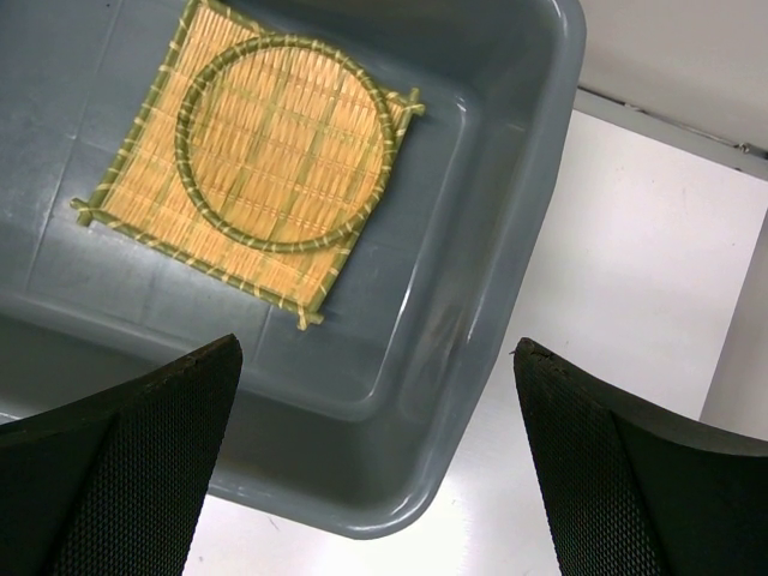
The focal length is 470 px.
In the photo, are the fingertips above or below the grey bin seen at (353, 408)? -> Above.
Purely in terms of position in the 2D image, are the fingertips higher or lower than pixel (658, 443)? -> Higher.
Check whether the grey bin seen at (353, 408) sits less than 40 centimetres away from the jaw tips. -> Yes.
